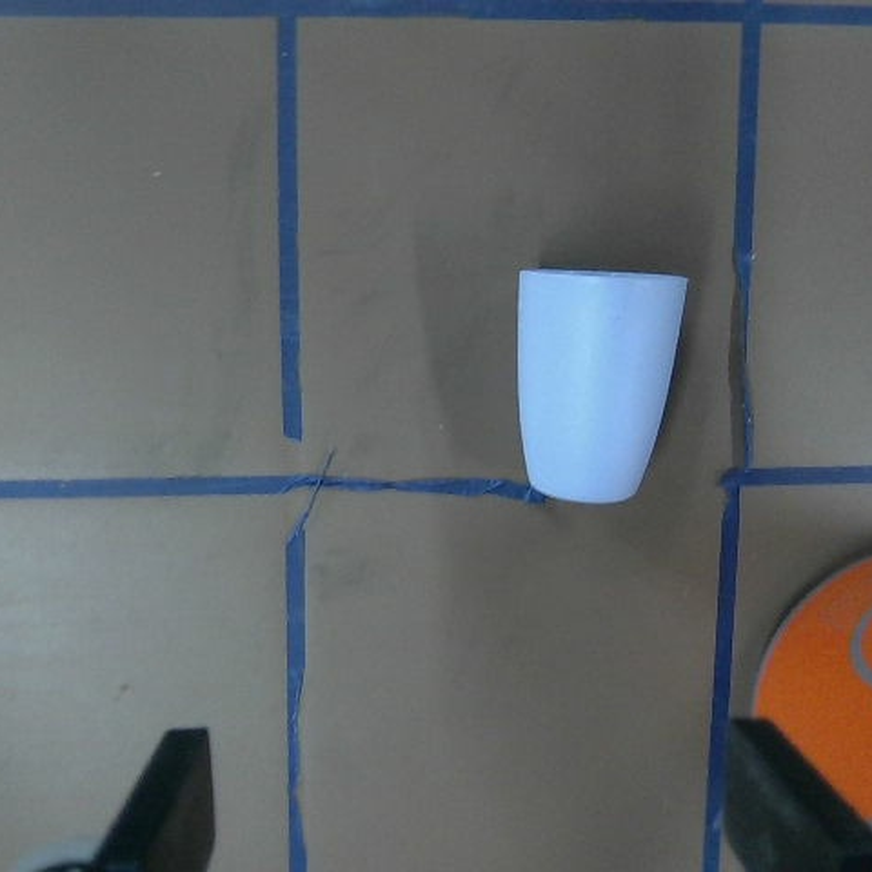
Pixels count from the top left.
Operator: left/right + up/down from the tool axis to the cup
Robot: right 2.9 inches; up 3.3 inches
Operator: Estimate the distance between the camera and the cup.
Robot: approx. 14.7 inches
